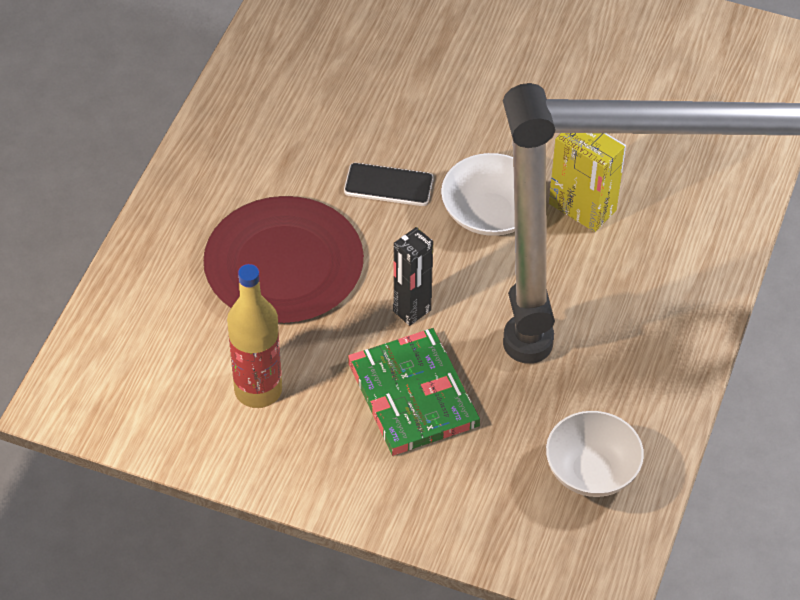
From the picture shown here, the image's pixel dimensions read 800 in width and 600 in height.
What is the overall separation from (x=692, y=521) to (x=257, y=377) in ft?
3.644

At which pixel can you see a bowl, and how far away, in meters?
[594, 453], 3.237 meters

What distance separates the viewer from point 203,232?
3.495 meters

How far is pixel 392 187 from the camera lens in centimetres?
354.5

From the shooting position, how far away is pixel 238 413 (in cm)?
328.0

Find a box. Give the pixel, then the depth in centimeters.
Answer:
[413,391], 328.1 centimeters

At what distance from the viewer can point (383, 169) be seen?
140.48 inches

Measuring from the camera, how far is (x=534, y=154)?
2947mm

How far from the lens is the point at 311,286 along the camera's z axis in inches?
134.81

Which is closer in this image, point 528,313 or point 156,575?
point 528,313

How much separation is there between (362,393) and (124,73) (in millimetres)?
1575

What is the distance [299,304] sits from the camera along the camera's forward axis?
3.395 m

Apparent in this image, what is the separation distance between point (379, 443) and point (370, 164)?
56.5 centimetres

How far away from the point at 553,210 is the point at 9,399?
1228mm

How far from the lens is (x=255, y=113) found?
143.80 inches

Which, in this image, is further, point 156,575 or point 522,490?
point 156,575

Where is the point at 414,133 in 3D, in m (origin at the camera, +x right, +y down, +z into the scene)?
(0.025, -0.288, 3.628)

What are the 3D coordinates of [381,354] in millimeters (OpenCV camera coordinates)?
(-29, 86, 3322)

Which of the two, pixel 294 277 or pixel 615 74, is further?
pixel 615 74
